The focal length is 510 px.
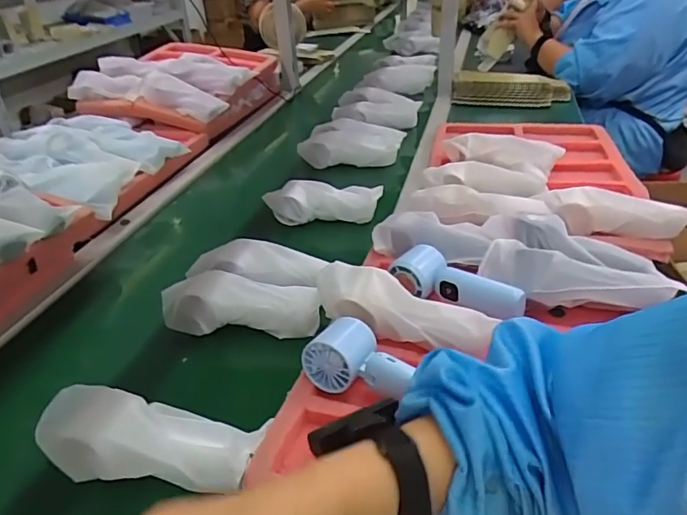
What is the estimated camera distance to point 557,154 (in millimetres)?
841

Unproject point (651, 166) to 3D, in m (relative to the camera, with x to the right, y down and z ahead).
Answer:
(0.850, -0.251, 1.399)

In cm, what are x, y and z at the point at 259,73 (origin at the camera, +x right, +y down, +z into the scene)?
(-20.2, -44.5, 122.9)

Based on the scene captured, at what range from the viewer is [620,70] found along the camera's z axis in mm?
1252

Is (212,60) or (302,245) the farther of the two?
(212,60)

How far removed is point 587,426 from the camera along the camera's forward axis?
29.1cm

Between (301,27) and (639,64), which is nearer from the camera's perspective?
(639,64)

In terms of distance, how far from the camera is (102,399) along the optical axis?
46.0 centimetres

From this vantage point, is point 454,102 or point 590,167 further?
point 454,102

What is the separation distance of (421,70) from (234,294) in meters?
1.034

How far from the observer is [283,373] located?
2.032 ft

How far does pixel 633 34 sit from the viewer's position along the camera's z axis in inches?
48.13

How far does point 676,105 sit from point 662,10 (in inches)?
10.24

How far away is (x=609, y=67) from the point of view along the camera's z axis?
4.109ft

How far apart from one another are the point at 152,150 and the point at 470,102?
2.441 feet

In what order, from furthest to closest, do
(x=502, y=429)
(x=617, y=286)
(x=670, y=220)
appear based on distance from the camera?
(x=670, y=220)
(x=617, y=286)
(x=502, y=429)

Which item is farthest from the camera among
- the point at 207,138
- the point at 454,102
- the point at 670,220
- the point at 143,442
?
the point at 454,102

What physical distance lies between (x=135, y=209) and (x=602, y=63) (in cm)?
113.6

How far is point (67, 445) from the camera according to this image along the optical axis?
16.79 inches

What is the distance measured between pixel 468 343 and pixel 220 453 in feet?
0.802

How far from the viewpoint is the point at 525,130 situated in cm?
103.9

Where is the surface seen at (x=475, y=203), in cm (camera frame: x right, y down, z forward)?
(18.6, -7.7, 71.8)

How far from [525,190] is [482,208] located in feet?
0.293
